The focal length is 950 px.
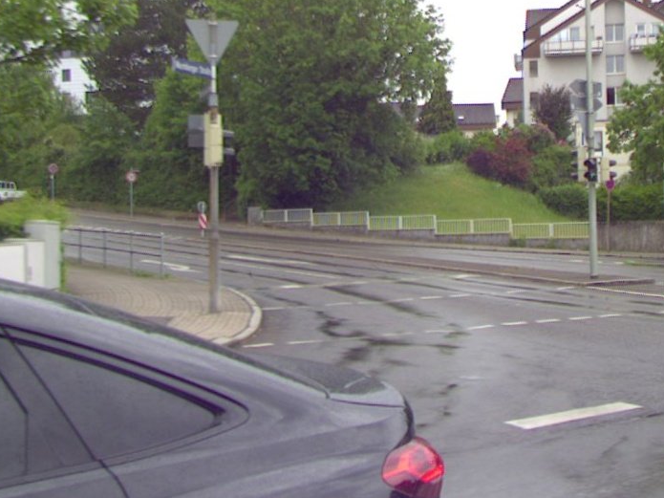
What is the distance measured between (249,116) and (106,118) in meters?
17.0

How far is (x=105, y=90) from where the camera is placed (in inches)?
2869

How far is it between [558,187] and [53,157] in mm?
36058

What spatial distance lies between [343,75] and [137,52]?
29.0 metres

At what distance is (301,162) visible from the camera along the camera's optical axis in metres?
49.7

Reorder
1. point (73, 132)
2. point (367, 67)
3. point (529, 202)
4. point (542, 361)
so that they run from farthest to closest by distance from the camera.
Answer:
point (73, 132) > point (529, 202) > point (367, 67) > point (542, 361)

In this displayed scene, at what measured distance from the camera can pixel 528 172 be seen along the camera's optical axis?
65.6 meters

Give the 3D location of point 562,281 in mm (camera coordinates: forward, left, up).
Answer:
(21496, -5276, -705)

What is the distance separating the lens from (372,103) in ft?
158

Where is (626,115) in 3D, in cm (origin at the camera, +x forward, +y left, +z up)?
(3925, -1241, 542)

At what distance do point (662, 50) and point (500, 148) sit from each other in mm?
25302

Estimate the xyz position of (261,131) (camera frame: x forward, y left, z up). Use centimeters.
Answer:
(4985, 365, 596)

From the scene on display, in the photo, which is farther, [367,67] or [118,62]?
[118,62]

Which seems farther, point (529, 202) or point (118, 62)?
point (118, 62)

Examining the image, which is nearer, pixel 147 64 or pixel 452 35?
pixel 452 35

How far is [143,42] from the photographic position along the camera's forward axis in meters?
68.7

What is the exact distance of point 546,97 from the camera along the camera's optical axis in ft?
247

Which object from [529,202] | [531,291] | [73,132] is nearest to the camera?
[531,291]

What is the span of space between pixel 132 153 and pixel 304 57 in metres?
18.4

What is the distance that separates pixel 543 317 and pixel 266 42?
44860mm

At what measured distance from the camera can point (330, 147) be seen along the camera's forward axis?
163ft

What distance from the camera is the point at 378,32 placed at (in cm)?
4753

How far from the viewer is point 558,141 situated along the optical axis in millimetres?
66607
